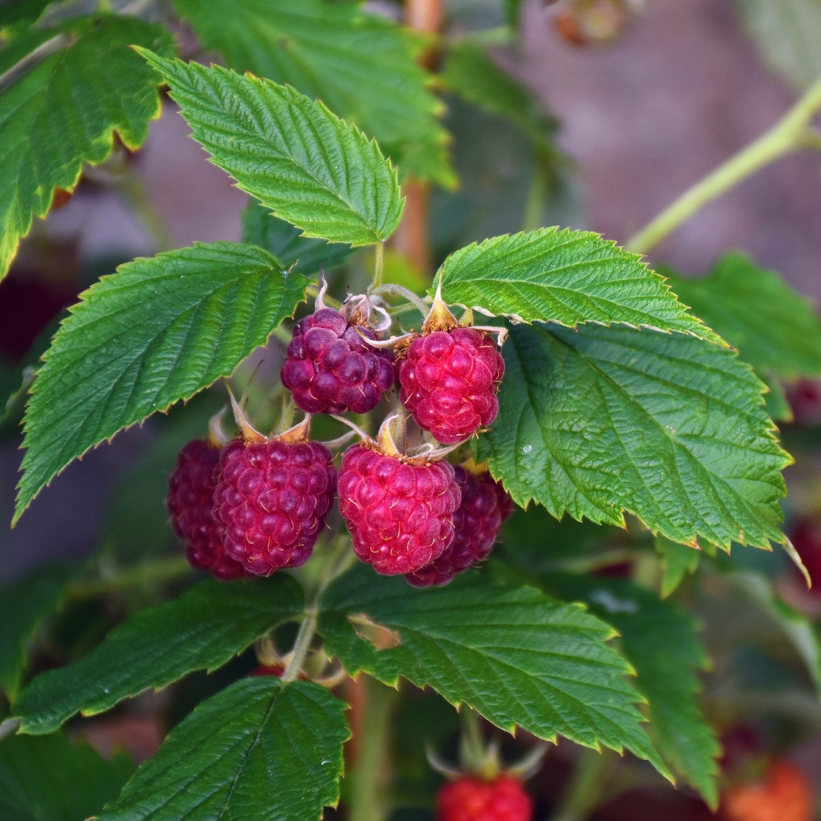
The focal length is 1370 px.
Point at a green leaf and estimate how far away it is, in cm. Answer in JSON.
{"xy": [492, 654], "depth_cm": 21.4}
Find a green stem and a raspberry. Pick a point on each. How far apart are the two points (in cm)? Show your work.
Green stem: pixel (312, 608), depth ≈ 22.5 cm
Raspberry: pixel (199, 510), depth ≈ 21.1 cm
Difference in the image plane ≈ 2.4 cm
Depth difference = 22.5 − 21.1 = 1.4 cm
Total distance = √(difference in the image plane² + depth difference²) = √(2.4² + 1.4²) = 2.8 cm
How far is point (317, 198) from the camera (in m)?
0.202
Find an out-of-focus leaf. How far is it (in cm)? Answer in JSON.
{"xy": [160, 649], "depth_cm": 21.4}
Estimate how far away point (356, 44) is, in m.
0.262
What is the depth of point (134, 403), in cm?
18.7
